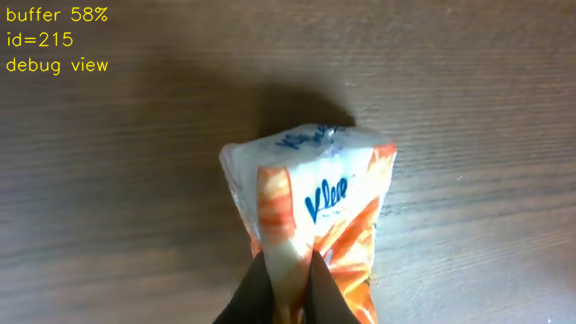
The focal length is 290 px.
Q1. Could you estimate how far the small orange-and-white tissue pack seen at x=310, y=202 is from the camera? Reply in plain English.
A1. The distance from the camera to the small orange-and-white tissue pack seen at x=310, y=202 is 7.0 cm.

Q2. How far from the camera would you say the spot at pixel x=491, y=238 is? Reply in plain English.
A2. The spot at pixel x=491, y=238 has a depth from the camera of 15.4 cm.

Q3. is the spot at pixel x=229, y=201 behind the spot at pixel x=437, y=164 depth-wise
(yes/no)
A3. no

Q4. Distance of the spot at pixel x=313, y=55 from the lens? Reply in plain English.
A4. Judging by eye, the spot at pixel x=313, y=55 is 9.3 cm from the camera.

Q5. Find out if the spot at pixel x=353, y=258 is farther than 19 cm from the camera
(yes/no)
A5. no

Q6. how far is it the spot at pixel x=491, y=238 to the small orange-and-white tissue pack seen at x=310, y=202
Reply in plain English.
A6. The spot at pixel x=491, y=238 and the small orange-and-white tissue pack seen at x=310, y=202 are 13.7 cm apart.

